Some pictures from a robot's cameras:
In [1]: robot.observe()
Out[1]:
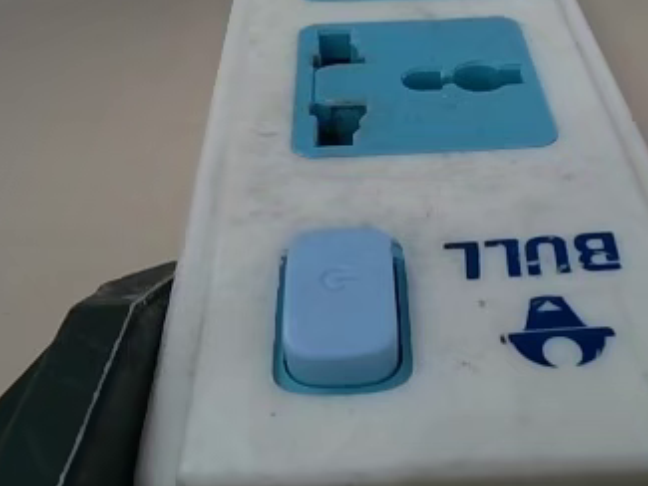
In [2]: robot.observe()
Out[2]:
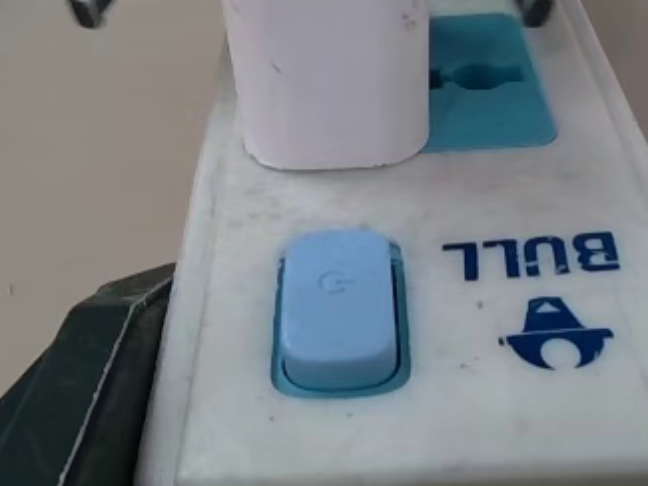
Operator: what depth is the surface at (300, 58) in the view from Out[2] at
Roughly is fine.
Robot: 9 centimeters
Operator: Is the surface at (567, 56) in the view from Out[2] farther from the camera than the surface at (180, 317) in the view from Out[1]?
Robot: Yes
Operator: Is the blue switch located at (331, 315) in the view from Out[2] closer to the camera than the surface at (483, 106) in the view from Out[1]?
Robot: Yes
